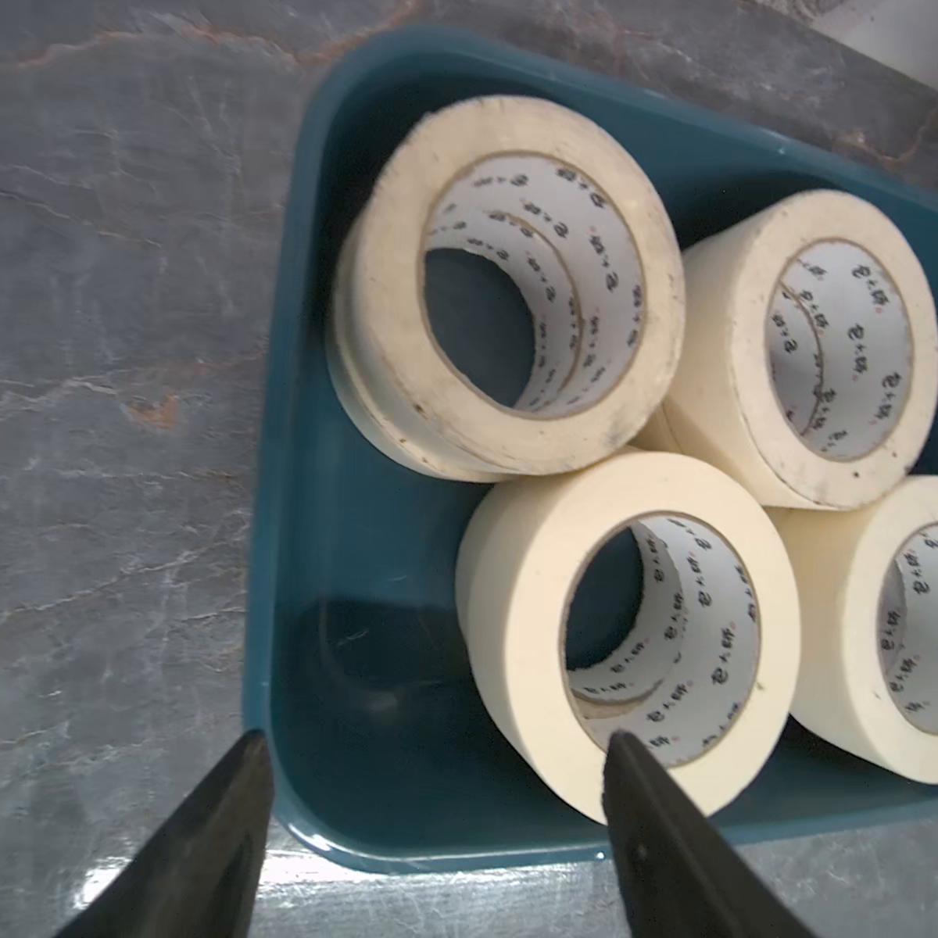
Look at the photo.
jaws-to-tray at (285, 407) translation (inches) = left 1.6, up 1.3, forward 3.1
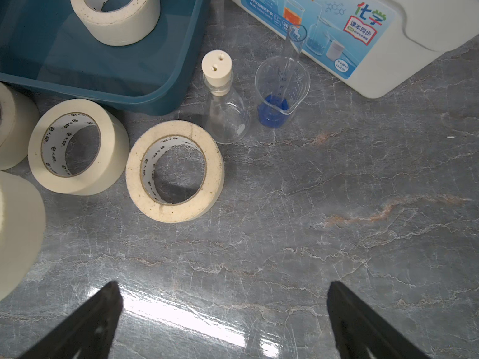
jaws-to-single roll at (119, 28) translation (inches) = left 5.8, up 5.0, forward 11.1
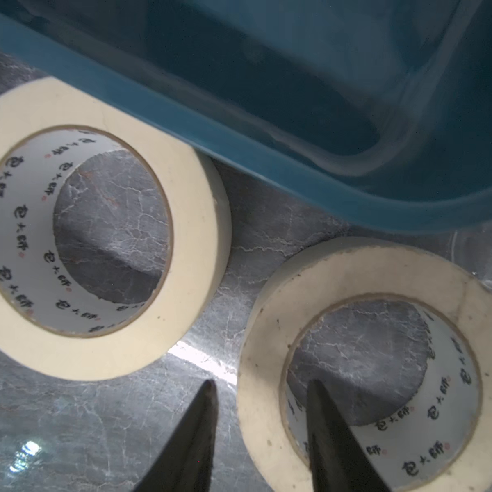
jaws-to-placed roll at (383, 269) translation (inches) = right 1.9, up 1.2, forward 1.1
